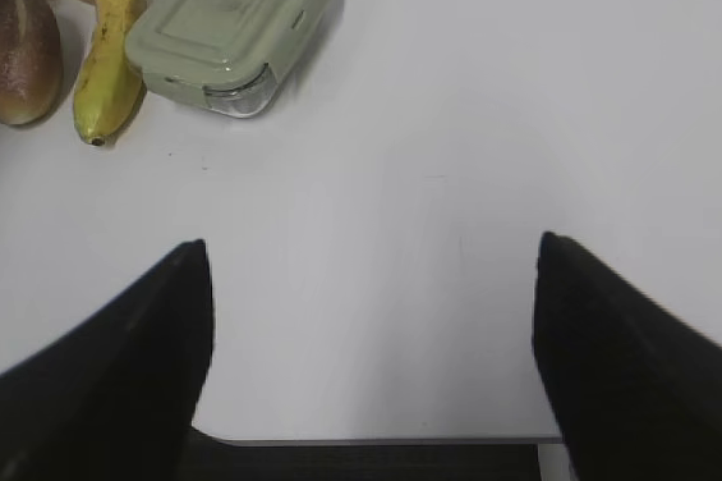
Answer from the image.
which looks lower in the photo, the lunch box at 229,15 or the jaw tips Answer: In the photo, the jaw tips appear lower than the lunch box at 229,15.
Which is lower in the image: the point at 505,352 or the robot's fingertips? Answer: The point at 505,352 is lower in the image.
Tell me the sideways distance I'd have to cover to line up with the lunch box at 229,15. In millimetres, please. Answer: 88 mm left.
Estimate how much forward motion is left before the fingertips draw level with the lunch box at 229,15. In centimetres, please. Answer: Something like 31.4 cm.
